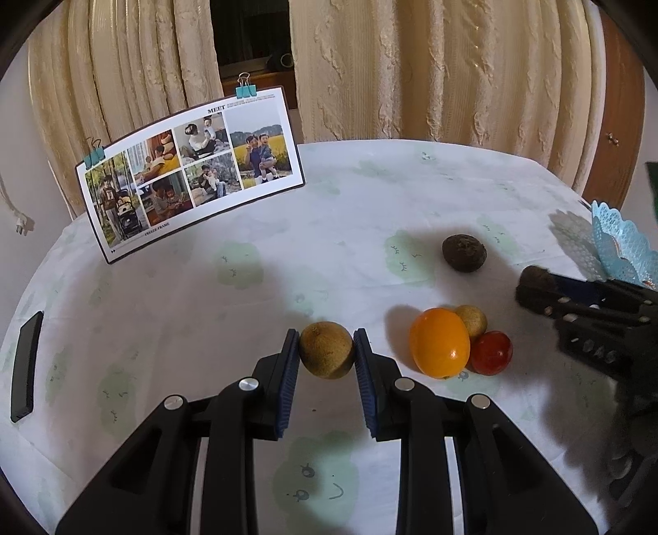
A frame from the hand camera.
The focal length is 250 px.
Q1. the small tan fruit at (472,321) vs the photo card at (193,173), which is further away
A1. the photo card

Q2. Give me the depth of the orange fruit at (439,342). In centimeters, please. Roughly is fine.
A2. Roughly 13 centimeters.

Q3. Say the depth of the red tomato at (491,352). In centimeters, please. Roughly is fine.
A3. It's roughly 13 centimeters from the lens.

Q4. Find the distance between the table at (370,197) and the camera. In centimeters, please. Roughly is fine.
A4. 29 centimeters or so.

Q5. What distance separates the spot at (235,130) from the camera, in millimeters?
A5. That's 263 millimeters.

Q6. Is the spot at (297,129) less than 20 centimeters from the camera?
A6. no

